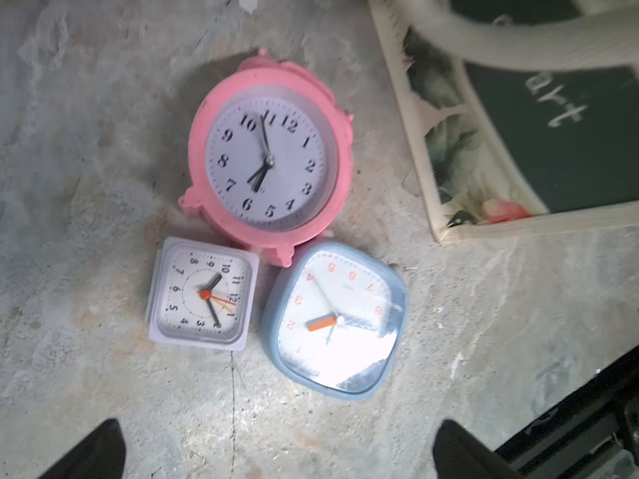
How far off is point (281, 172) from whoever took this picture? [centimeters] Roughly is fine. Answer in JSON.

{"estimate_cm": 22}

depth of the small lilac clock at (202, 293)
[centimeters] Roughly is fine. Answer in JSON.

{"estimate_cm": 20}

Guess how far point (509, 35) is from the lens. [centimeters] Roughly is fine. Answer in JSON.

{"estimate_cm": 14}

Distance of point (252, 267) from the lens? [centimeters] Roughly is fine. Answer in JSON.

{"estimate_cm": 21}

Tell me if point (286, 107) is nearer to the camera than 12 cm. Answer in JSON.

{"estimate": false}

What is the direct line distance between the small lilac clock at (202, 293) and point (161, 420)? [centimeters] Roughly is fine. Answer in JSON.

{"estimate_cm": 9}

